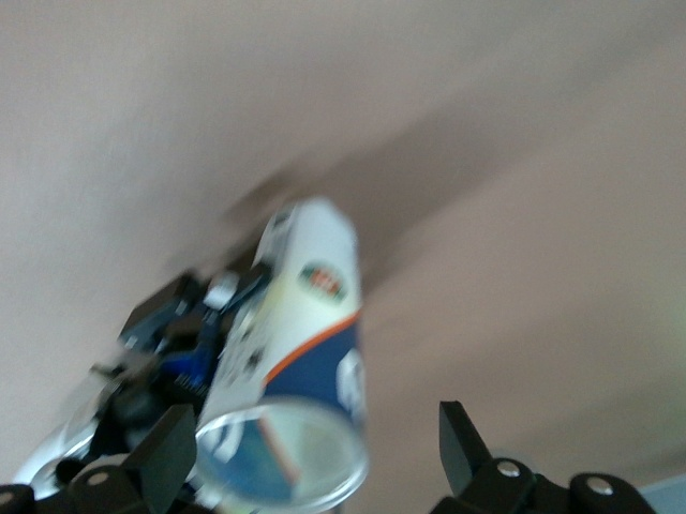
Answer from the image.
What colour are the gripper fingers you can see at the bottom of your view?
The gripper fingers are black.
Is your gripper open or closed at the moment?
Open
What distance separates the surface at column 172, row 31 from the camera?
254 millimetres
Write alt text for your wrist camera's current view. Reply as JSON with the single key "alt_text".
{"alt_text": "A blurry view of a cylindrical container with a printed label beside a cluster of dark and blue objects, against a plain pale surface, with black gripper fingers at the bottom edge."}
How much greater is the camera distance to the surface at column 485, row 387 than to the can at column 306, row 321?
260 millimetres
